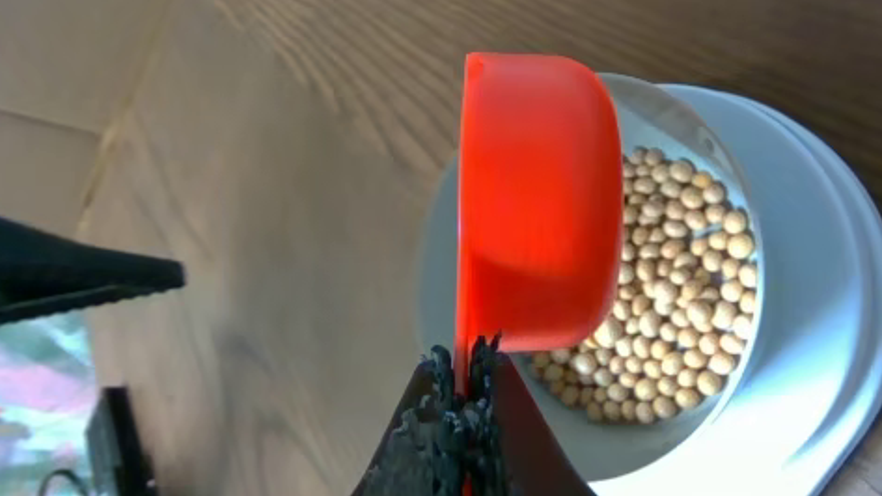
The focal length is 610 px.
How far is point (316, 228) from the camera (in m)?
0.428
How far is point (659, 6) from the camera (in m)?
0.268
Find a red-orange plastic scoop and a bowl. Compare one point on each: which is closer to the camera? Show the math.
Red-orange plastic scoop: pixel (541, 168), depth ≈ 10.6 cm
Bowl: pixel (612, 452), depth ≈ 17.5 cm
Comparison: 10.6 < 17.5
Closer to the camera: red-orange plastic scoop
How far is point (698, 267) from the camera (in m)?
0.186
